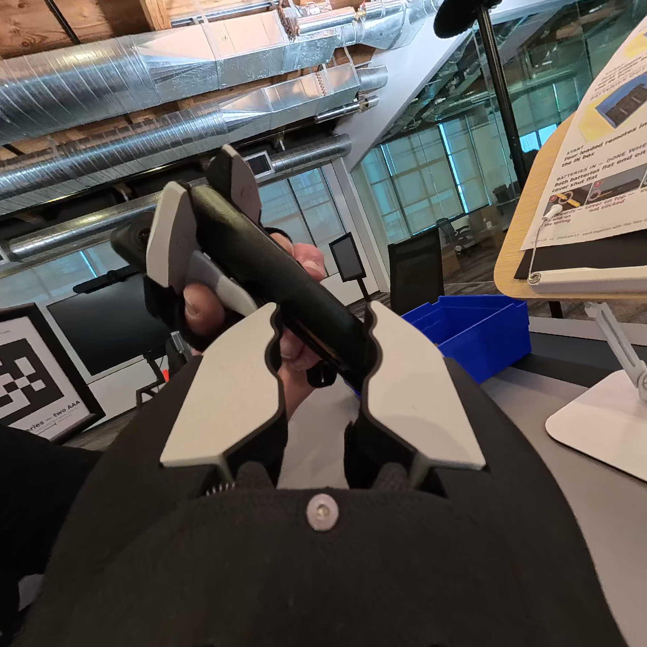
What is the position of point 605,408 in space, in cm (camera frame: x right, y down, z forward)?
(31.9, 9.7, 30.7)

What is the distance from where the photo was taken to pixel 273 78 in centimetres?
312.7

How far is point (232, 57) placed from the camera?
2.224m

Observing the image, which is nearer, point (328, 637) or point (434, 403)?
point (328, 637)

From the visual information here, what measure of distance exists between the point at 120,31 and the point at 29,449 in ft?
11.715

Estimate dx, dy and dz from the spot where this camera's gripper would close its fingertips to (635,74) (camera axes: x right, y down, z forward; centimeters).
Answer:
(30.7, -23.6, 12.3)

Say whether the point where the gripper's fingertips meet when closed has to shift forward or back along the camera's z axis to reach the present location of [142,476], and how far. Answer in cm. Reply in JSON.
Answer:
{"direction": "back", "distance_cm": 8.6}

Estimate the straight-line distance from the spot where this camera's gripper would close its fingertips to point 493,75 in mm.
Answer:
1952

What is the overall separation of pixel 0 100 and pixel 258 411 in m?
3.199

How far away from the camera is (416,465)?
0.063 m

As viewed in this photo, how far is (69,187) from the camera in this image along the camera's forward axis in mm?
2782

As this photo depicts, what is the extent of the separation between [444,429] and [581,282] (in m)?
0.261

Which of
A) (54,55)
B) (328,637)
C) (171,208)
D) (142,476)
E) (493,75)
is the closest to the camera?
(328,637)

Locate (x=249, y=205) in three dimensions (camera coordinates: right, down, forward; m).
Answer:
(-0.041, -0.065, 0.150)

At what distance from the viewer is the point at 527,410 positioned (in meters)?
0.354

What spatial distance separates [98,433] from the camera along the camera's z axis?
420.2 centimetres

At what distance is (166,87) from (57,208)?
305.6 cm

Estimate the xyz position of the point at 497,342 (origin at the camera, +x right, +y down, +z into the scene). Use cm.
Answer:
(27.9, 3.0, 43.4)

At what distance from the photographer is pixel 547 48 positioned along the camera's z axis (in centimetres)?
345.4

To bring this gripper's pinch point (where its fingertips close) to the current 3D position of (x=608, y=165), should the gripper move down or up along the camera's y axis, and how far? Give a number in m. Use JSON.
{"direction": "up", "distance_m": 0.143}

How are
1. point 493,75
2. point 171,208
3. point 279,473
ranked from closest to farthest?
point 171,208 → point 279,473 → point 493,75

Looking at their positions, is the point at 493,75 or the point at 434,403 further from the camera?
the point at 493,75

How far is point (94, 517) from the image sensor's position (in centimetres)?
5.2

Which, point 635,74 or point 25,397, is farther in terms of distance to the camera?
point 25,397

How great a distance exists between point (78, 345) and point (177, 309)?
14.145 feet

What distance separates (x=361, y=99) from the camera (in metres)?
3.700

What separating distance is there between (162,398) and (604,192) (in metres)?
0.387
